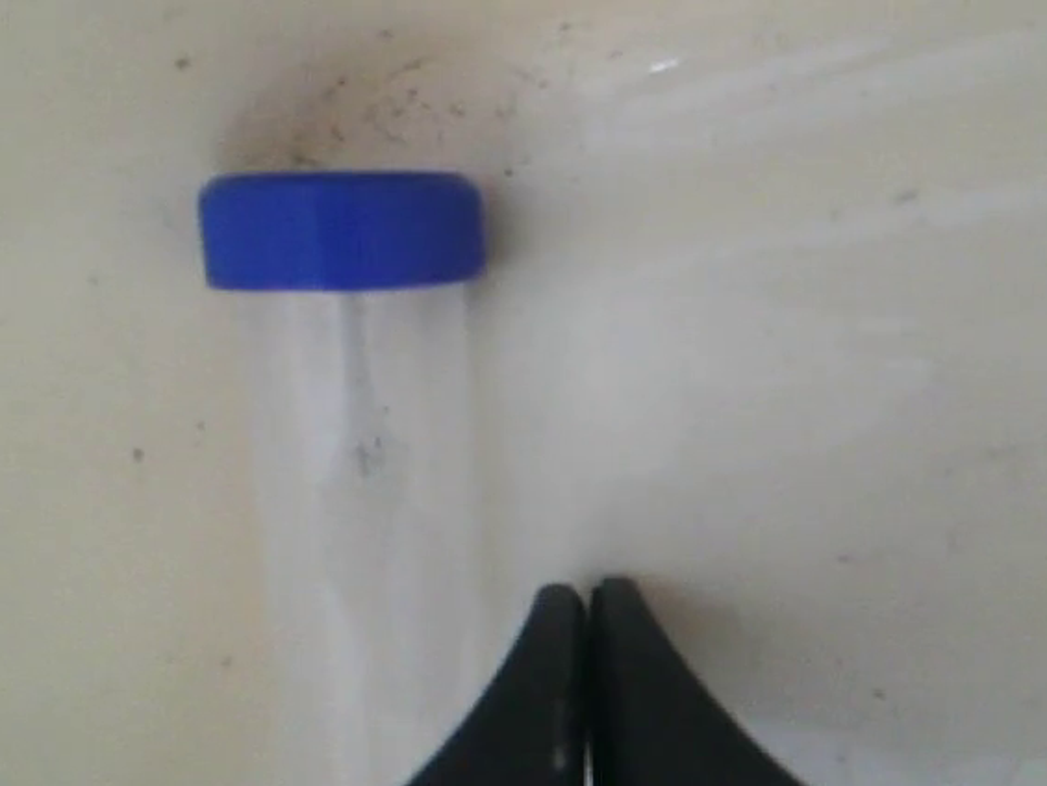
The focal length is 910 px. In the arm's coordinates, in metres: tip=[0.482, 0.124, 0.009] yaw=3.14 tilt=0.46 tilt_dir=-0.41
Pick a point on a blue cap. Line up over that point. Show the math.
Blue cap: pixel (278, 230)
Spot straight below the gripper: (586, 646)
Error right in the image ≈ -0.024 m
Error up in the image ≈ 0.053 m
Image right, in the arm's axes = (cos(yaw), sin(yaw)) = (cos(3.14), sin(3.14)) = (-1.000, 0.002)
Image up, in the arm's axes = (-sin(yaw), cos(yaw)) = (-0.002, -1.000)
Move = error right × image right + error up × image up = -0.024 × (-1.000, 0.002) + 0.053 × (-0.002, -1.000) = (0.024, -0.053) m
Target = tip + move = (0.482, 0.124) + (0.024, -0.053) = (0.506, 0.071) m
Distance to move = √(0.024² + (-0.053)²) = 0.058 m
Lined up to begin with (within 0.02 m)? 0.058 ≥ 0.02, so no
